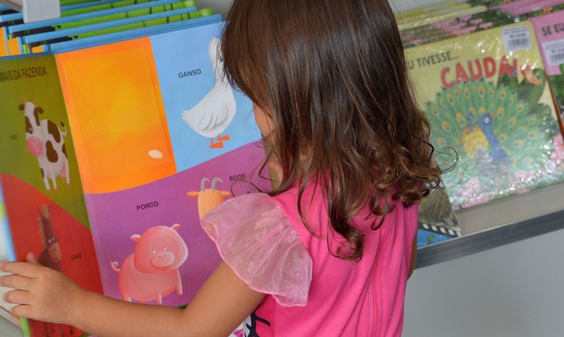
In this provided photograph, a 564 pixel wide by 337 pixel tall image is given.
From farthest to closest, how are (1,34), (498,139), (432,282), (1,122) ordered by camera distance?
(432,282) > (498,139) > (1,34) > (1,122)

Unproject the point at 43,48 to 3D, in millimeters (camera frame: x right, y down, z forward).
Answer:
(-352, -178, 1143)

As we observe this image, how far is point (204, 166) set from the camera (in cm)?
125

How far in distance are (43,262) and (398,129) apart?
50 cm

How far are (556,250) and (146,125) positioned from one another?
1187mm

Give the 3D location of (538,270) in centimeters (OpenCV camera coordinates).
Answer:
(63, 25, 194)

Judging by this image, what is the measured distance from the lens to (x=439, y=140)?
151 centimetres

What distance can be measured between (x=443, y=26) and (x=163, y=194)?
2.30ft

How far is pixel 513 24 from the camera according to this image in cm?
159

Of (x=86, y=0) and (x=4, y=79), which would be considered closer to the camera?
(x=4, y=79)

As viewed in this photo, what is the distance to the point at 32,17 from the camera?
812 mm

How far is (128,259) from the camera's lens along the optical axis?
117 cm

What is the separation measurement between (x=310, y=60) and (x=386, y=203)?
228mm

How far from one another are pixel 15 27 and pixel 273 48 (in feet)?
1.37

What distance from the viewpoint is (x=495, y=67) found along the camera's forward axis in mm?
1568

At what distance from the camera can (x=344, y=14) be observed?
37.7 inches

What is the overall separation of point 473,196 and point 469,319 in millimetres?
510

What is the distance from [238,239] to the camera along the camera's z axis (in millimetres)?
981

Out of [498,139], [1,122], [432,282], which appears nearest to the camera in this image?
[1,122]

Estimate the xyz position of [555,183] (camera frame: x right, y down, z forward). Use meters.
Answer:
(0.54, 0.03, 1.57)

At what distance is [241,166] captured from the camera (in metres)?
1.27

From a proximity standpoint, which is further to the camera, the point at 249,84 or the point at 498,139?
the point at 498,139
